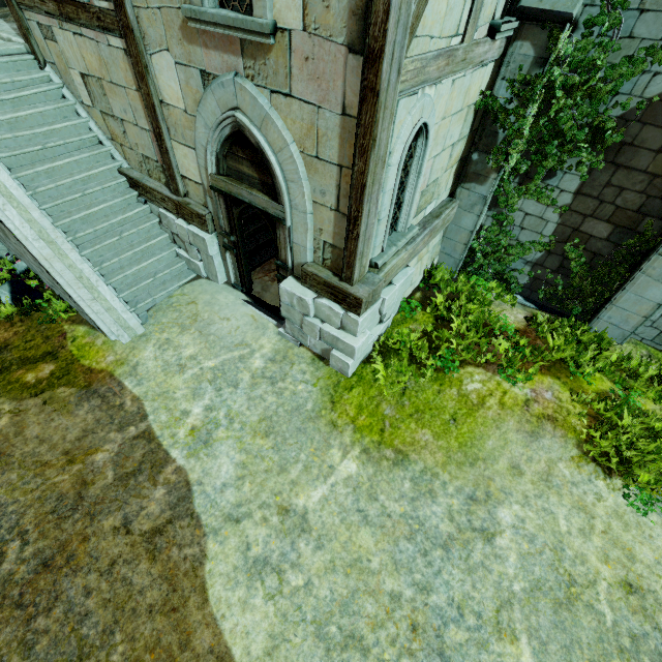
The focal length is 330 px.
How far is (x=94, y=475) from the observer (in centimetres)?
504

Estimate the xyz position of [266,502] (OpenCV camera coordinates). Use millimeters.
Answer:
(-961, 2544, 4918)

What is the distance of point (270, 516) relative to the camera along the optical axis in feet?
15.7

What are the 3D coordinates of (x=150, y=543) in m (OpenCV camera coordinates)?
(-2.46, 2.89, 4.50)

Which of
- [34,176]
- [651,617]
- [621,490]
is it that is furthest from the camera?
[34,176]

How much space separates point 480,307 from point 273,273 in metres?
4.77

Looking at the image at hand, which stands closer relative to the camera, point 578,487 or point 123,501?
point 123,501

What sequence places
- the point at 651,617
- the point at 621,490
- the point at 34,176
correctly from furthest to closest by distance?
1. the point at 34,176
2. the point at 621,490
3. the point at 651,617

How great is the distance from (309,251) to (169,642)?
5.44m

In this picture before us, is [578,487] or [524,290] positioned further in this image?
[524,290]

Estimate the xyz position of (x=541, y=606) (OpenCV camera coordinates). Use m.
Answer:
(2.73, 3.57, 4.29)

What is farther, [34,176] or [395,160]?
[34,176]

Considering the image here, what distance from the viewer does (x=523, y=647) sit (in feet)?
13.2

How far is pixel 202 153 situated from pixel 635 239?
8.00 metres

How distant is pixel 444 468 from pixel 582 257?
5140 mm

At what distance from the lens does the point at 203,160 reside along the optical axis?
573 centimetres

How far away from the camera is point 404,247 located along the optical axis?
6.05 metres

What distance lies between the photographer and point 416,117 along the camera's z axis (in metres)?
4.34

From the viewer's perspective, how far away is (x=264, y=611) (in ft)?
13.5

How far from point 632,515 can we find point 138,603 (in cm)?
692

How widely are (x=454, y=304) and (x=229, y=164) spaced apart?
201 inches

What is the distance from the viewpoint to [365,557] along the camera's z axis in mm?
4539

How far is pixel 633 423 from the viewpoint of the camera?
550 cm
